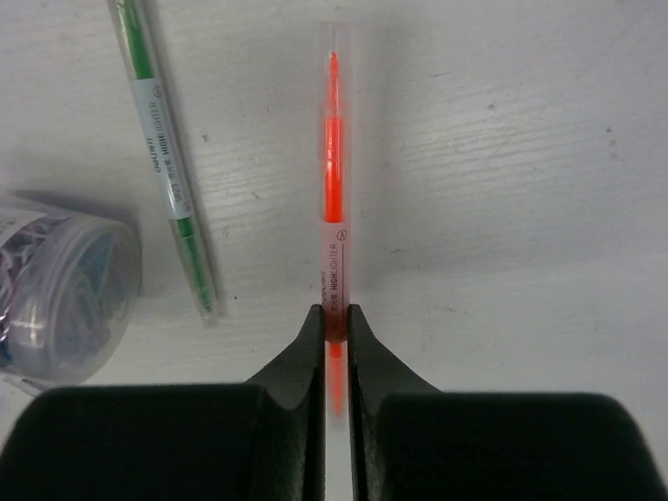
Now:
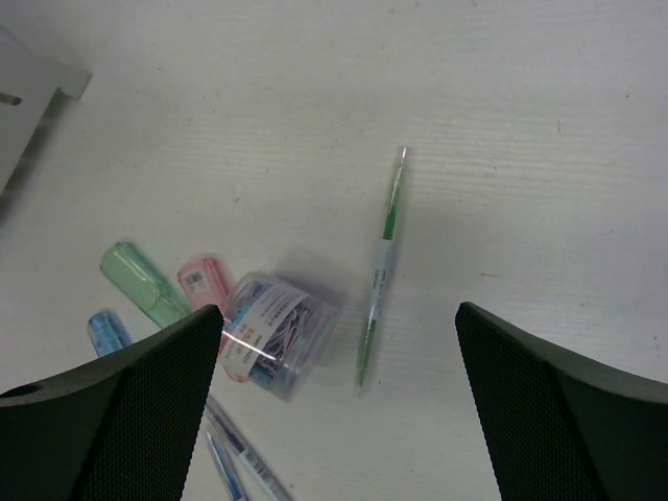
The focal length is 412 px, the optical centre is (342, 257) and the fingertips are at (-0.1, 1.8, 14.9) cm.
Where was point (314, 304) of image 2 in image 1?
[45, 227]
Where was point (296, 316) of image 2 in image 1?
[15, 259]
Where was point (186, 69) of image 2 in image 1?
out of view
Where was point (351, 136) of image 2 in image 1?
out of view
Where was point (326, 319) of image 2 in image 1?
[87, 242]
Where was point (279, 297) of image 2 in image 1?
out of view
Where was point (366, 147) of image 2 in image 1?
out of view
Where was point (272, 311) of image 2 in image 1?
out of view
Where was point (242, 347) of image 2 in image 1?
out of view
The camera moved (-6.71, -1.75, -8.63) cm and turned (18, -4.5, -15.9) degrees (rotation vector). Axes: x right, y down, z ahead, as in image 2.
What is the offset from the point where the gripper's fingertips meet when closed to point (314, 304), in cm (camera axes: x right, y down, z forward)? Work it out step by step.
Match in image 1: (45, 227)
Lens distortion: small
Corrected for the turn = (45, 227) rotated by (-18, 4.5, 15.9) degrees = (93, 282)
Parallax in x = 93 − 314 = -221 px
Pixels from centre = 93 − 342 = -249 px
Depth = (focal length × move right − pixels from centre × move ahead) ÷ parallax = (412 × (-6.71) − (-249) × (-8.63)) ÷ (-221) = (-2764.52 − 2148.87) ÷ (-221) = -4913.39 ÷ (-221) = 22.2 cm
Right of the camera = (x − centre x) × depth ÷ focal length = (314 − 342) × 22.2 ÷ 412 = -1.5 cm
Down from the camera = (y − centre y) × depth ÷ focal length = (304 − 257) × 22.2 ÷ 412 = 2.5 cm
From the fingertips = (right, down, depth) − fingertips = (-1.5, 2.5, 22.2) − (-0.1, 1.8, 14.9) = (-1.4, 0.7, 7.3) cm
Would closing now pinch that exact spot? no
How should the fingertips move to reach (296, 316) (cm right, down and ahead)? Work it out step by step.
Match in image 1: (15, 259)
Lens distortion: small
Corrected for the turn = (15, 259) rotated by (-18, 4.5, 15.9) degrees = (53, 303)
Parallax in x = 53 − 296 = -243 px
Pixels from centre = 53 − 342 = -289 px
Depth = (focal length × move right − pixels from centre × move ahead) ÷ parallax = (412 × (-6.71) − (-289) × (-8.63)) ÷ (-243) = (-2764.52 − 2494.07) ÷ (-243) = -5258.59 ÷ (-243) = 21.6 cm
Right of the camera = (x − centre x) × depth ÷ focal length = (296 − 342) × 21.6 ÷ 412 = -2.4 cm
Down from the camera = (y − centre y) × depth ÷ focal length = (316 − 257) × 21.6 ÷ 412 = 3.1 cm
From the fingertips = (right, down, depth) − fingertips = (-2.4, 3.1, 21.6) − (-0.1, 1.8, 14.9) = (-2.3, 1.3, 6.7) cm
Would closing now pinch that exact spot? no
